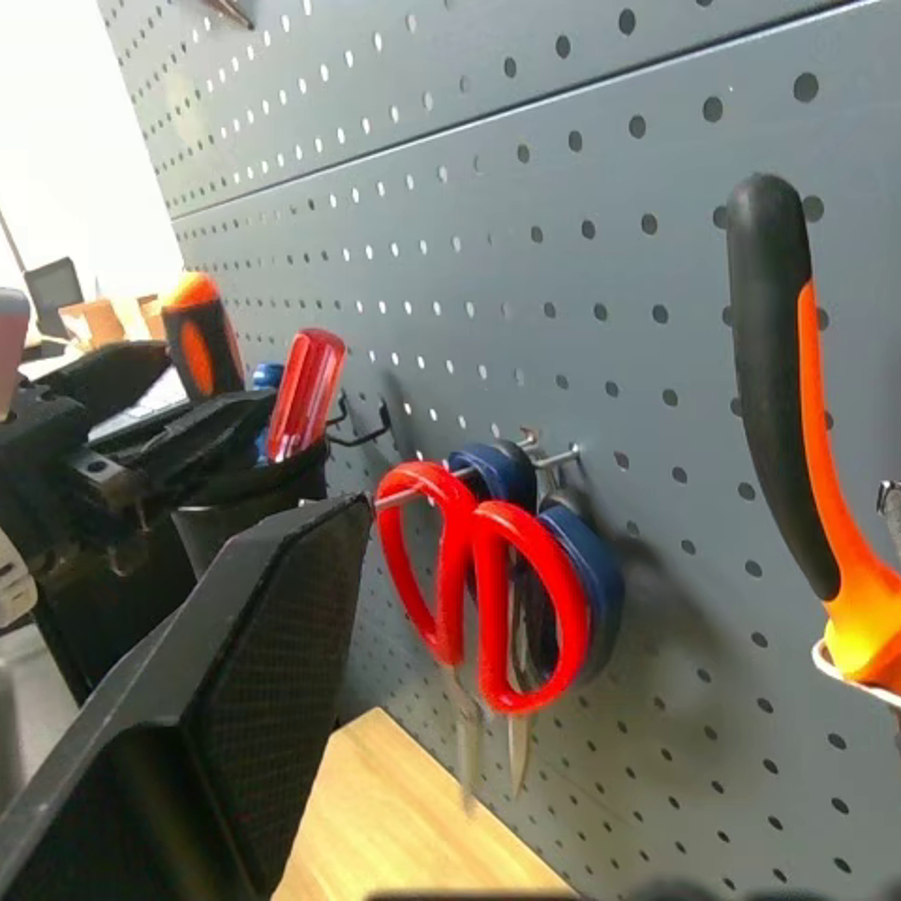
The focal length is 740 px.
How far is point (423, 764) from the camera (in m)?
0.52
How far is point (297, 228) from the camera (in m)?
0.39
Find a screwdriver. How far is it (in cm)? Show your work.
Location: (203, 348)
Edges: (184, 275), (214, 395)
Span in the image = √((214 - 184)² + (395 - 275)²) = 124 px
True span ≈ 4.8 cm
Distance = focal length × true span / span in the image = 740 × 4.8 / 124 = 28.6 cm
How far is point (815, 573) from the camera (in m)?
0.15
